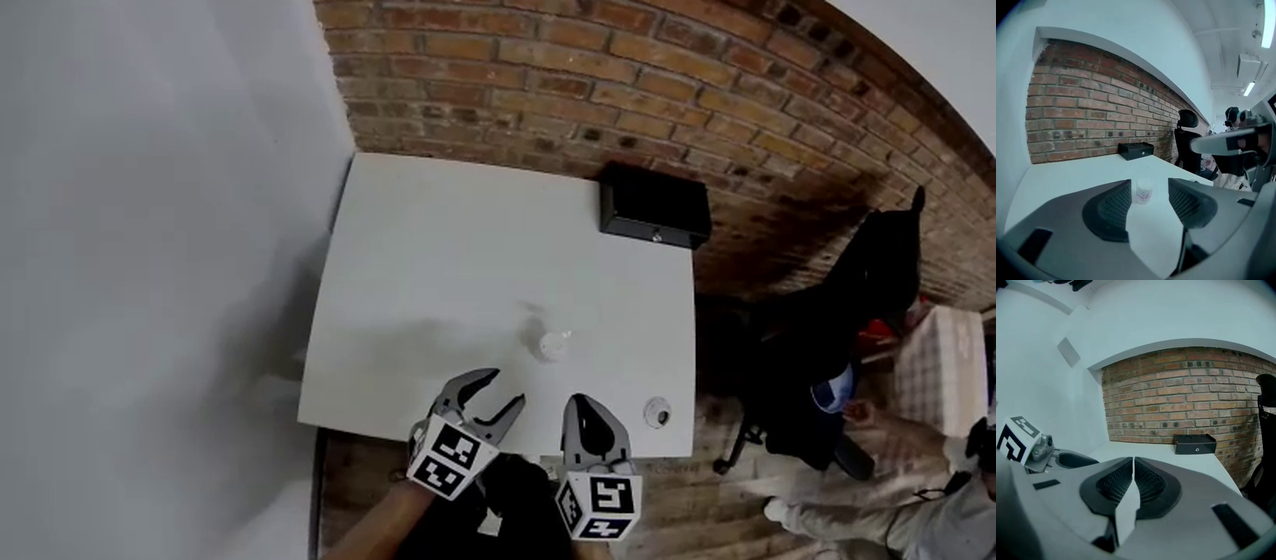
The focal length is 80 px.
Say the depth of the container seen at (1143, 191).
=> It's 22.2 cm away.
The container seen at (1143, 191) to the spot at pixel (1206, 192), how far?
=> Around 21.1 cm.
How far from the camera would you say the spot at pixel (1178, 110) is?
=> 102.2 cm.
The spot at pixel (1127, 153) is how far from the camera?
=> 50.9 cm from the camera.
